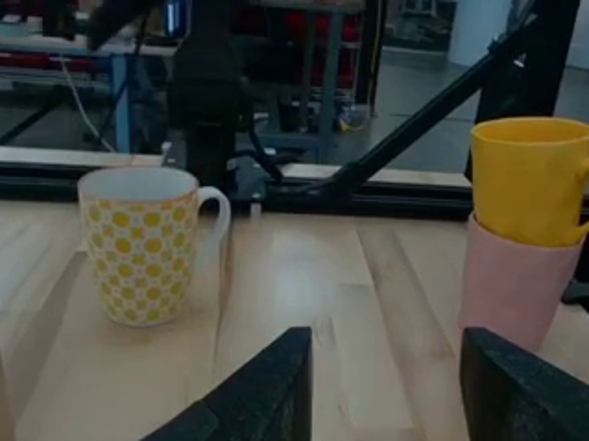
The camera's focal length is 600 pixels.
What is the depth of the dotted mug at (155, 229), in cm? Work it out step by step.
True size ~ 12.2 cm
Edges: (155, 168), (155, 325)
Size in the image = 325 - 168 = 157 px
Depth = focal length * true size / size in the image = 600 * 12.2 / 157 = 46.6 cm
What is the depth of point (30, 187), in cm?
65.3
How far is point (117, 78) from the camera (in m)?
2.975
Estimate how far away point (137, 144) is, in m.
3.131
